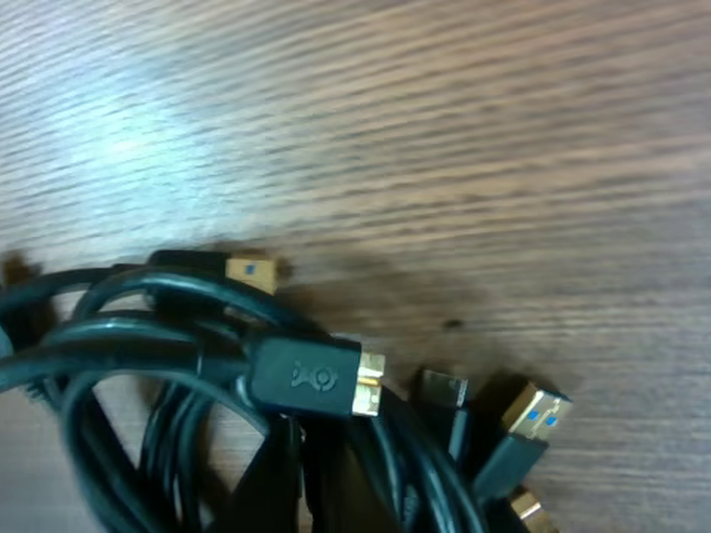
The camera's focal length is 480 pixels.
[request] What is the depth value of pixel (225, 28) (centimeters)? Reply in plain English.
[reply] Measured from the camera, pixel (225, 28) is 11.5 centimeters away.
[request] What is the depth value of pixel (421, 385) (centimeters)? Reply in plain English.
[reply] Measured from the camera, pixel (421, 385) is 12.2 centimeters away.
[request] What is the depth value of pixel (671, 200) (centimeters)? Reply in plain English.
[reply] Measured from the camera, pixel (671, 200) is 10.5 centimeters away.
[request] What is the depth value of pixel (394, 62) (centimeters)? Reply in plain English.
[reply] Measured from the camera, pixel (394, 62) is 10.9 centimeters away.
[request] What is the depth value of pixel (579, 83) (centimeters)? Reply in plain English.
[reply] Measured from the camera, pixel (579, 83) is 10.3 centimeters away.
